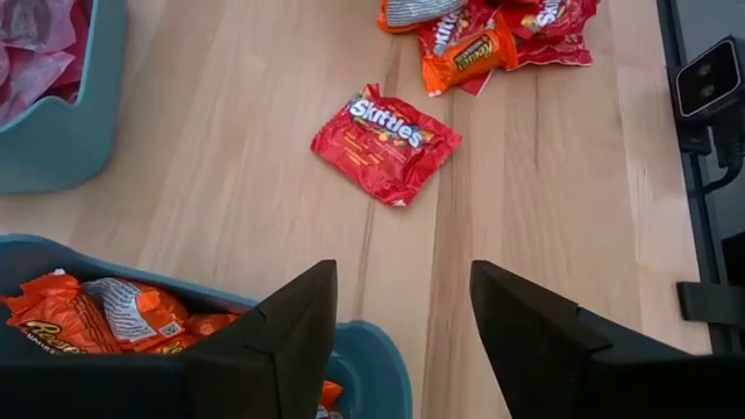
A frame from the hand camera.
Operator: As the frame is displayed, does the orange candy packet seen at 58,318 sit down or up from the pink packet seen at 37,29?
Robot: down
Operator: To bring the red pack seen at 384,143 to the pink packet seen at 37,29, should the robot move it toward the left or the right side of the image?
Robot: left
Operator: From the gripper, is the orange candy packet seen at 58,318 toward the left or right edge of the image?
Robot: left
Operator: which way does the red pack move in the image to get to the pink packet seen at 37,29, up or down?
Robot: up
